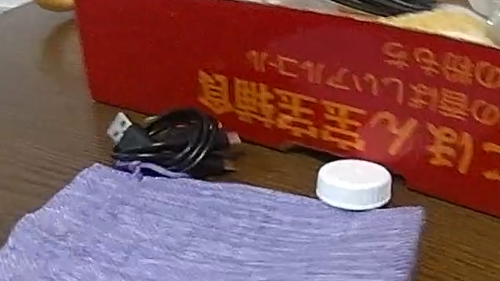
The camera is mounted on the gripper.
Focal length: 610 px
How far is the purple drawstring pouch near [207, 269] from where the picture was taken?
0.202 meters
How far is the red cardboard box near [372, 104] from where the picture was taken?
0.237 meters
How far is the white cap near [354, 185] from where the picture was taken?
0.233 meters
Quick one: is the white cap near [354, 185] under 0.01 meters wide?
no
